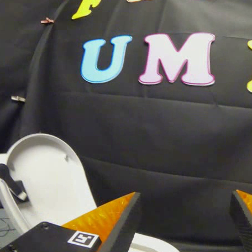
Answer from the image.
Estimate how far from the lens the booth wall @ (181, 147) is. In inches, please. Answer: Along the camera's viewing axis, the booth wall @ (181, 147) is 29.3 inches out.
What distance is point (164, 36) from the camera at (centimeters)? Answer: The estimated depth of point (164, 36) from the camera is 84.6 centimeters.
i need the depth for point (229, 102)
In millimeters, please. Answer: The camera sees point (229, 102) at a depth of 672 millimeters.
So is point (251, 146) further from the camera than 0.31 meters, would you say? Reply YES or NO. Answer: YES.
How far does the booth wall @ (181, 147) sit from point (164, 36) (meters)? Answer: Point (164, 36) and the booth wall @ (181, 147) are 0.667 meters apart.
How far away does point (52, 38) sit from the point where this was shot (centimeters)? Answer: Point (52, 38) has a depth from the camera of 131.0 centimeters.
